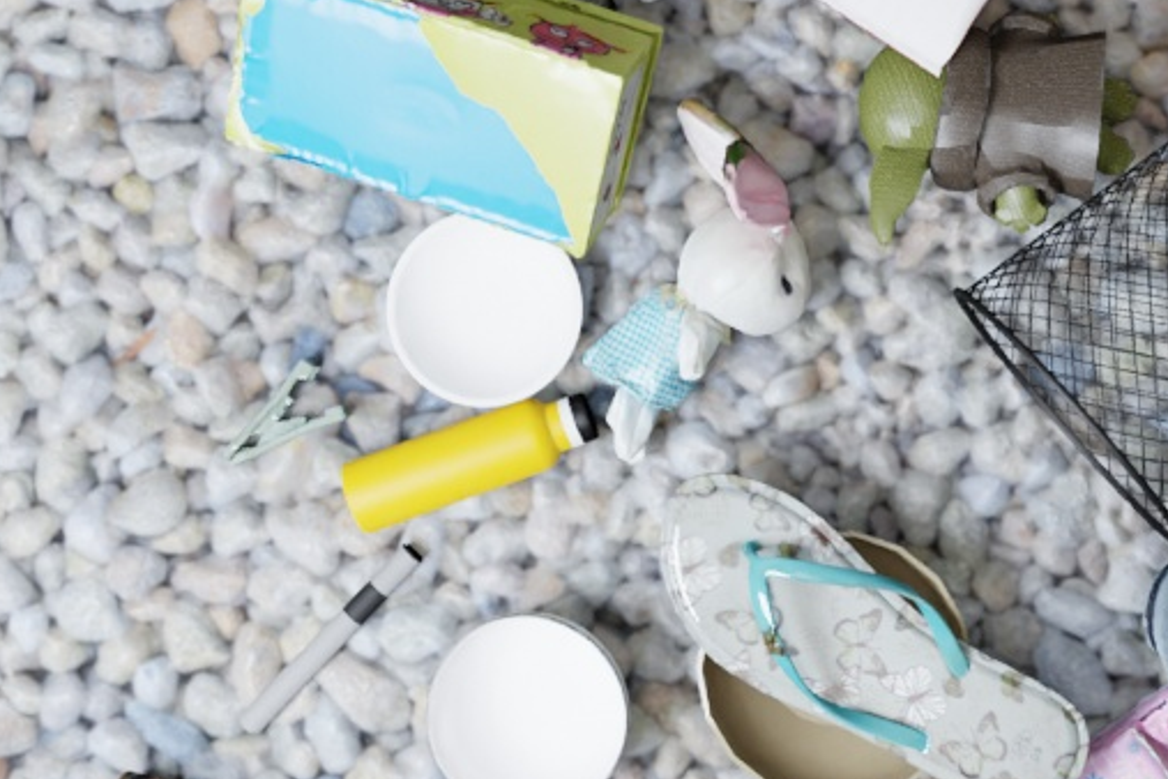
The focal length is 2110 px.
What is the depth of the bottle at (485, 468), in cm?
120.4
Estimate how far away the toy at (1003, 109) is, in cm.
117.3
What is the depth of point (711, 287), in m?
1.12
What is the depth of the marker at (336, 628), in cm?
122.1
